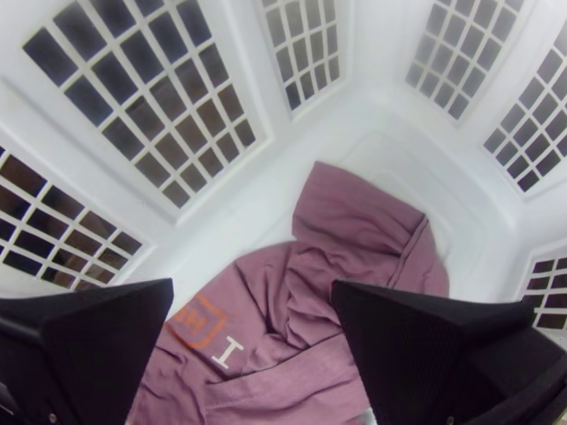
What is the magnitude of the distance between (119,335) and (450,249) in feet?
1.114

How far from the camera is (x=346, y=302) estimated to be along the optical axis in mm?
96

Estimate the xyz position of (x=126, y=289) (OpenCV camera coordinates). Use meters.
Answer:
(-0.048, 0.024, 0.072)

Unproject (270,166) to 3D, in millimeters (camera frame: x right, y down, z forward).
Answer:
(-14, -53, 310)

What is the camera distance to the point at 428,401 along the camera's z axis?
1.92 inches

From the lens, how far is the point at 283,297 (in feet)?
0.997

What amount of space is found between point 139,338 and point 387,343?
7.7 cm

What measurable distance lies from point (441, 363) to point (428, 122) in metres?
0.316

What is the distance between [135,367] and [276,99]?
249 mm

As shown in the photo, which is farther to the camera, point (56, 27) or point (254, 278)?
point (254, 278)

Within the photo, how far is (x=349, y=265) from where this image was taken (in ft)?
0.979

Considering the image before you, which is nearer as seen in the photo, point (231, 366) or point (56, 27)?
point (56, 27)

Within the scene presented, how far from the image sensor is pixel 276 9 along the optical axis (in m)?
0.178

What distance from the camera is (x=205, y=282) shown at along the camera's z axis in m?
0.304

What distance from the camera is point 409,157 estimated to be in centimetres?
30.8

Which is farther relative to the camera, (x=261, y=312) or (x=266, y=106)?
(x=261, y=312)

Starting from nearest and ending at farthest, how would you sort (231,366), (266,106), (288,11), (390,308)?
(390,308) → (288,11) → (266,106) → (231,366)

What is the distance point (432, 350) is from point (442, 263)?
281mm

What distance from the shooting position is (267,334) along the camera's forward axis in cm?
29.6

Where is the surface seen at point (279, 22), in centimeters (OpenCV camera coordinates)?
(0.1, -16.0, 18.9)

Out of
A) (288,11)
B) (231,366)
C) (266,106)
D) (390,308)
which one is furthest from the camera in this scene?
(231,366)

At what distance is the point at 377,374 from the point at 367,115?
30.3 centimetres

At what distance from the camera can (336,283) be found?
0.105m
